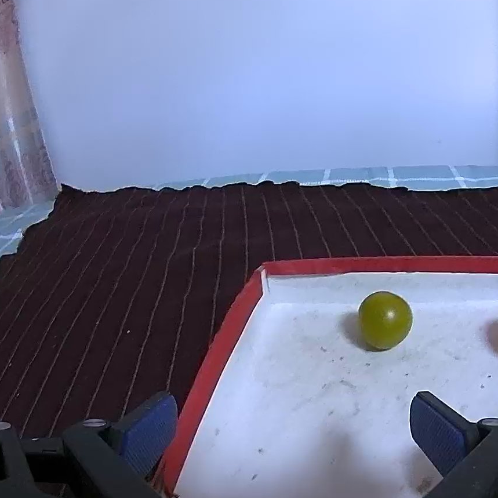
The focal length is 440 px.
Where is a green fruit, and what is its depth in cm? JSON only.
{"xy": [384, 315], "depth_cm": 24.9}
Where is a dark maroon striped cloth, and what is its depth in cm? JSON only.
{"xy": [113, 297], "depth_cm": 35.5}
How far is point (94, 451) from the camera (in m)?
0.08
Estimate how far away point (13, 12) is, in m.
0.76
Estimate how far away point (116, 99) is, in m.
0.86
